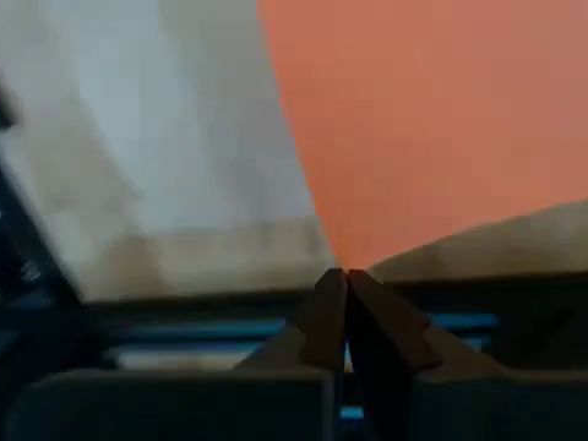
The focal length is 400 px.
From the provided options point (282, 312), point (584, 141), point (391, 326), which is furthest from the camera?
point (282, 312)

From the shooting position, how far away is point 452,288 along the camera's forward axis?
0.16 m

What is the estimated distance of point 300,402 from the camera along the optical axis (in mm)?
34

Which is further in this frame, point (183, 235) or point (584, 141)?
point (183, 235)

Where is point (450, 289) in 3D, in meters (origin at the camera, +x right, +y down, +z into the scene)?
(0.063, 0.028, 0.157)

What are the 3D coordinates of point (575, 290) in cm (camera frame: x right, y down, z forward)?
(10.4, 2.6, 14.1)

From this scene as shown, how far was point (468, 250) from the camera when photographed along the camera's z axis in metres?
0.15

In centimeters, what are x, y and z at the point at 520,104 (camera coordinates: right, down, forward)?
(7.5, -3.8, 12.8)

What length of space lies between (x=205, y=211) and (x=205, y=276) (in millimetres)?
35

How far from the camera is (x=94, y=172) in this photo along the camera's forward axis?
181 mm

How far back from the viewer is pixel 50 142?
0.18m

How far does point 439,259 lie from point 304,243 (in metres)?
0.06

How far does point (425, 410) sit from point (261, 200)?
122 mm

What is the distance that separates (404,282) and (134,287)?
136 mm

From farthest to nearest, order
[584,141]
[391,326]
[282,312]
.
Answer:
1. [282,312]
2. [584,141]
3. [391,326]

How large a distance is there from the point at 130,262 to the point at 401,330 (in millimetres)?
167

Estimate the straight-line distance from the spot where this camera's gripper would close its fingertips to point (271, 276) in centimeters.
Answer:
8.0

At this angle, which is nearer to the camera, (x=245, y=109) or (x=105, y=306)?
(x=245, y=109)

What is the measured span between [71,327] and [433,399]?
0.665 ft

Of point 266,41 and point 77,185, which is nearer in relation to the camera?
point 266,41

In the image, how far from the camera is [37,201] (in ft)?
0.65

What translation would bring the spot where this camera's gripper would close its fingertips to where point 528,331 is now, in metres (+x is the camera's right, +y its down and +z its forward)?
(0.068, 0.021, 0.029)

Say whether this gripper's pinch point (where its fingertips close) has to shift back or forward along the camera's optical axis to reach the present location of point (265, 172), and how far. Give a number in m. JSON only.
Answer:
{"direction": "forward", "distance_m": 0.051}

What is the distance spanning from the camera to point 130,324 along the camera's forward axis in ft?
0.64

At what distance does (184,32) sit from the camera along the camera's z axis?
141 millimetres

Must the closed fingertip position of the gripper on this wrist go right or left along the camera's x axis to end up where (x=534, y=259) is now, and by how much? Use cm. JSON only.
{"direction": "right", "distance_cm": 7.7}

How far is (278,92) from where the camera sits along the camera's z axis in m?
0.14
